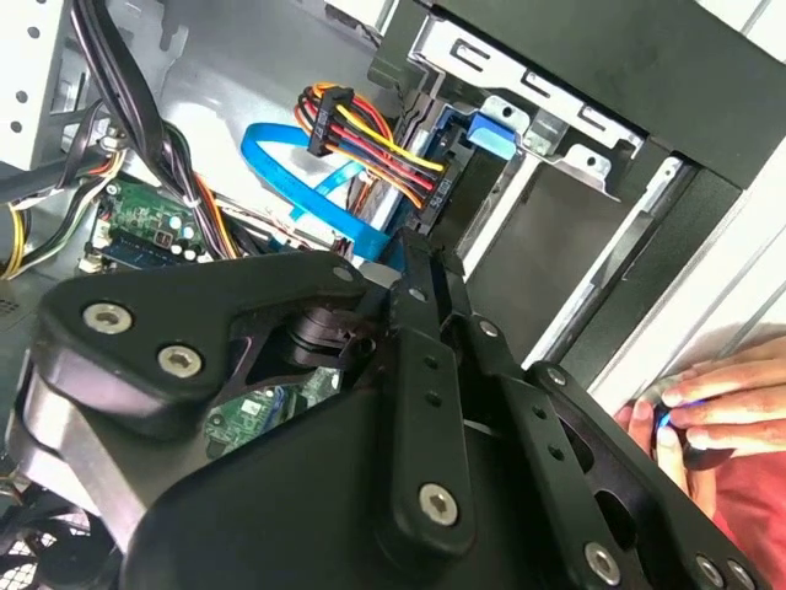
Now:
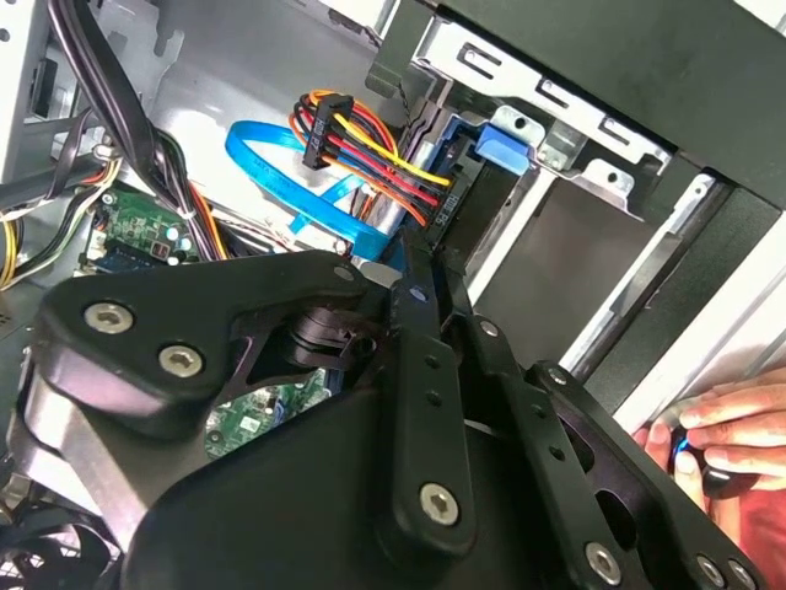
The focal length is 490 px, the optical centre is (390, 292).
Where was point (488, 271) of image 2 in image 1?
[477, 252]
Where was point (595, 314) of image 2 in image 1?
[576, 287]
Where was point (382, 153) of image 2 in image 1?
[380, 140]
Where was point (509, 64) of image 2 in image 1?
[496, 58]
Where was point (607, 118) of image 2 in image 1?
[585, 107]
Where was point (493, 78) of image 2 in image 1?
[482, 70]
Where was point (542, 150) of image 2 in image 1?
[527, 137]
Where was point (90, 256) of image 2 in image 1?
[96, 244]
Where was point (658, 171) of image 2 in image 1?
[632, 155]
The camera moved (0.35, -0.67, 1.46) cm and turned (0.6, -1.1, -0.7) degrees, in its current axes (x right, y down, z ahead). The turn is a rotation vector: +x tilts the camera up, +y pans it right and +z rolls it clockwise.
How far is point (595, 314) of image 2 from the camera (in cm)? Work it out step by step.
Same point in image 1: (576, 287)
Lens distortion: small
With the camera's turn undone = (576, 287) rotated by (-0.6, 1.1, 0.7) degrees = (587, 294)
Shift in y = 294 − 314 = -20 px
Pixels from centre = 294 − 292 = 2 px
Depth = (focal length × move down − pixels from centre × move ahead) ÷ shift = (490 × (-0.67) − 2 × 1.46) ÷ (-20) = (-328.3 − 2.92) ÷ (-20) = -331.22 ÷ (-20) = 16.6 cm
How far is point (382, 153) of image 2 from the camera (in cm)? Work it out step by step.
Same point in image 1: (380, 140)
Lens distortion: small
With the camera's turn undone = (380, 140) rotated by (-0.6, 1.1, 0.7) degrees = (391, 146)
Shift in x = 391 − 382 = 9 px, too small to triangulate
Estimated depth ≈ 16.5 cm
